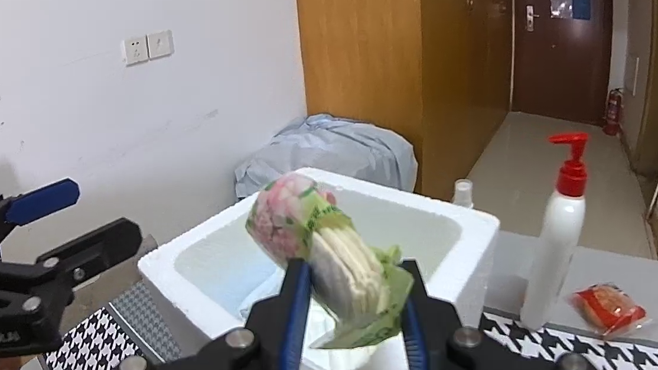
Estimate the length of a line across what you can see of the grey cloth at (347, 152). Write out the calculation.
True size ≈ 65.9 cm
Opposite edges: (249, 157), (413, 150)
Apparent size = sqrt((413 - 249)^2 + (157 - 150)^2) = 164 px
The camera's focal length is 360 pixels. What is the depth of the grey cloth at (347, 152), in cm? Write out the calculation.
Distance from the camera = focal length * true size / apparent size = 360 * 65.9 / 164 = 144.7 cm
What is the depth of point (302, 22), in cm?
153.5
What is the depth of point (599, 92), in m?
2.936
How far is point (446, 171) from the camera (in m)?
1.874
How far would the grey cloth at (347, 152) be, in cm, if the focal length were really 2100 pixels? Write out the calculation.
Distance from the camera = focal length * true size / apparent size = 2100 * 65.9 / 164 = 843.8 cm
